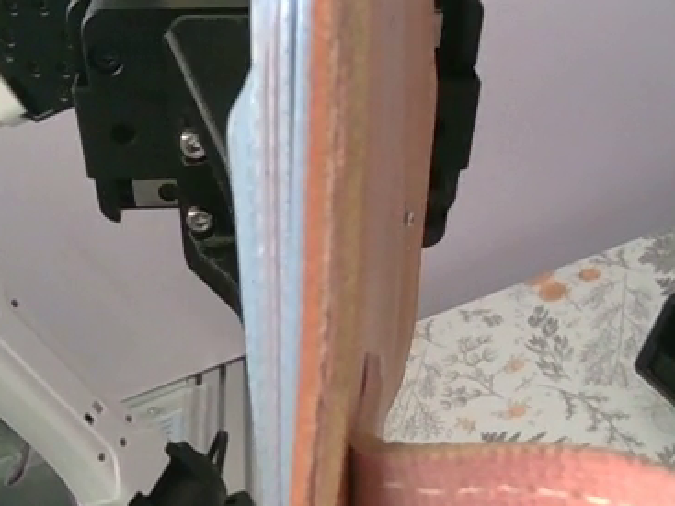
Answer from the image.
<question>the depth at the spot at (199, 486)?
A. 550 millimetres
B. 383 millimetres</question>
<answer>A</answer>
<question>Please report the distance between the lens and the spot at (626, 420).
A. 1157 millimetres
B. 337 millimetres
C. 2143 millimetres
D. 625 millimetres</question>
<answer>D</answer>
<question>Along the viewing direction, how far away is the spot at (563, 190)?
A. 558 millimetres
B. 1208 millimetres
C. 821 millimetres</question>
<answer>C</answer>
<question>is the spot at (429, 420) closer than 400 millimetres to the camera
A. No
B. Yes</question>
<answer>A</answer>
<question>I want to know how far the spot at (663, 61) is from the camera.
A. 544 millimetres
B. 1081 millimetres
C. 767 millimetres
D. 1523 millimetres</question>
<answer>C</answer>
